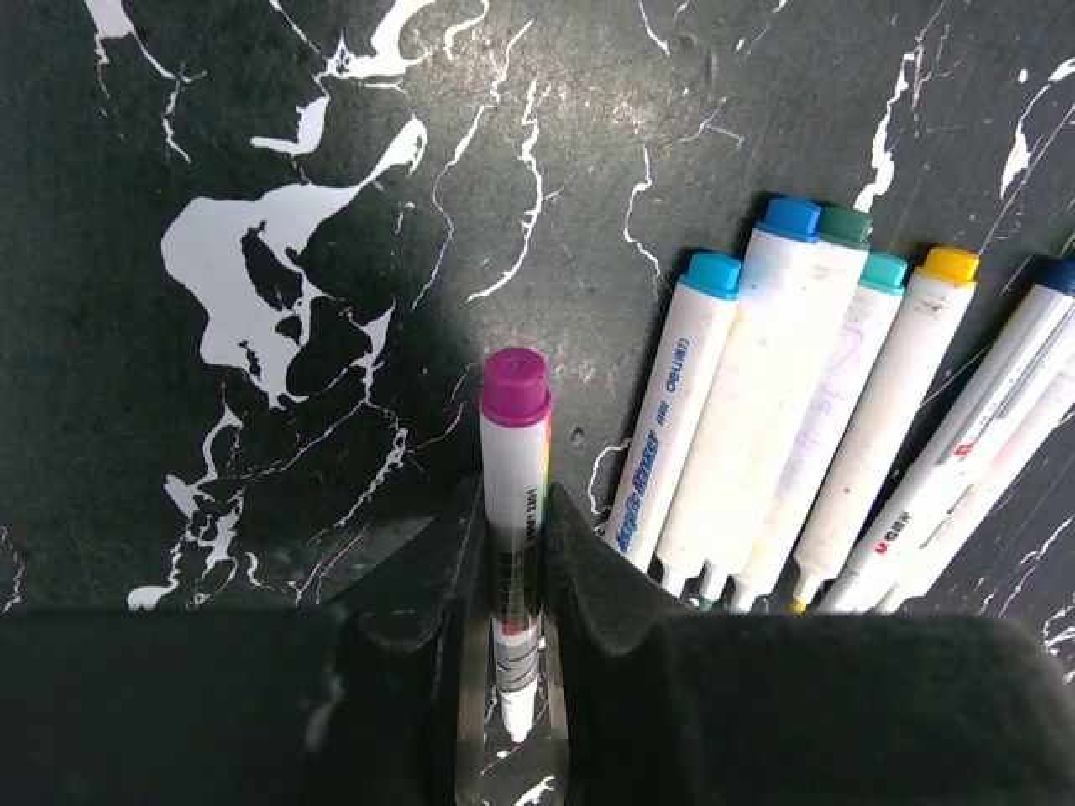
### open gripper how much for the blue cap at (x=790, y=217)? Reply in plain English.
The span of the blue cap at (x=790, y=217) from edge to edge is 1.0 cm.

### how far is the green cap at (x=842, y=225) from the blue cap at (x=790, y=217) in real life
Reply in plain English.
The 3D distance between the blue cap at (x=790, y=217) and the green cap at (x=842, y=225) comes to 1.4 cm.

